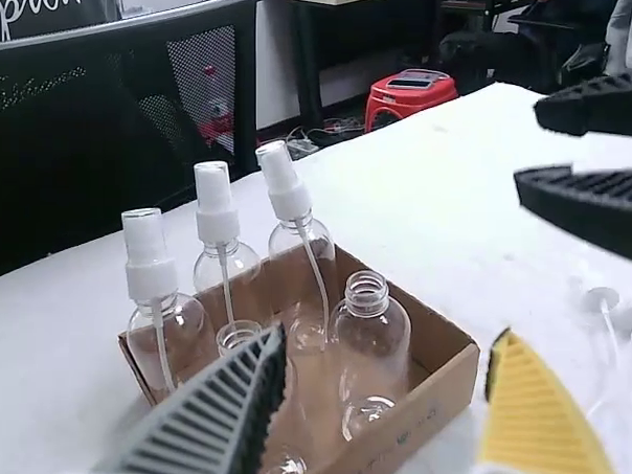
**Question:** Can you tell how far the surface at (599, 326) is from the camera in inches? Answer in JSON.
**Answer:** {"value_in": 12.8}

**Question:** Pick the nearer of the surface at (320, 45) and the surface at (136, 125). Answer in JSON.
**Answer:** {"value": "surface at (136, 125)"}

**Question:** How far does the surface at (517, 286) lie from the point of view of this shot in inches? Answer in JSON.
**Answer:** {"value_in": 14.5}

